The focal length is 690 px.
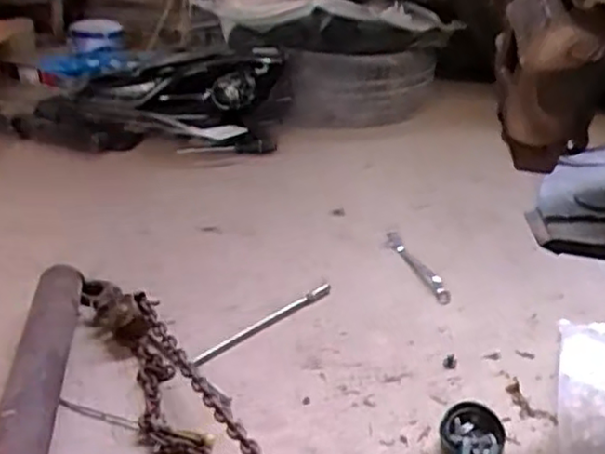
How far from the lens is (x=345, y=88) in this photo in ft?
6.07

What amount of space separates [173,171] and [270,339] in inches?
24.45

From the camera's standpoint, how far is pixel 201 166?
5.360ft

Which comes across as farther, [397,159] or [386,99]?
[386,99]

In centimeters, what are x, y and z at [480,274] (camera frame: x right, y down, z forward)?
(32.6, 8.8, 123.8)

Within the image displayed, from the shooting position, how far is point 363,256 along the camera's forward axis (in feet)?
4.19

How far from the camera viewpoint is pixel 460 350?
1.03 m

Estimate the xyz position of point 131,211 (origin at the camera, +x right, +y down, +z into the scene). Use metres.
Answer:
(-0.348, -0.031, 1.418)

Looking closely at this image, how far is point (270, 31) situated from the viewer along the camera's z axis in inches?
75.17

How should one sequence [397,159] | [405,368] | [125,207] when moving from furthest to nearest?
[397,159], [125,207], [405,368]

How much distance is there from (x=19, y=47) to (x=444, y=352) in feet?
4.70

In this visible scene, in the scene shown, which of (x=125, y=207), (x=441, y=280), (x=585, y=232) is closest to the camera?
(x=585, y=232)

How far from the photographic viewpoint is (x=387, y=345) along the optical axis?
1.04 m

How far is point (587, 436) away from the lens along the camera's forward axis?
2.854 ft

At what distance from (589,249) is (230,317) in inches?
21.55

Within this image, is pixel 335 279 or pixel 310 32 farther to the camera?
pixel 310 32

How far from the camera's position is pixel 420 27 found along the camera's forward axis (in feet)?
6.83

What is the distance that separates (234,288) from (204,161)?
606 millimetres

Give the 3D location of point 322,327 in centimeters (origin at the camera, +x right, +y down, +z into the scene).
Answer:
(3.1, 15.8, 108.7)

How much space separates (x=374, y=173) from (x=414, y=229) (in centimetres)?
27.0

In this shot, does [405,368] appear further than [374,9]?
No

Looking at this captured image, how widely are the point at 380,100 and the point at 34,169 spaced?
96.6 cm

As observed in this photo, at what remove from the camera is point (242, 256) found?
4.019 feet
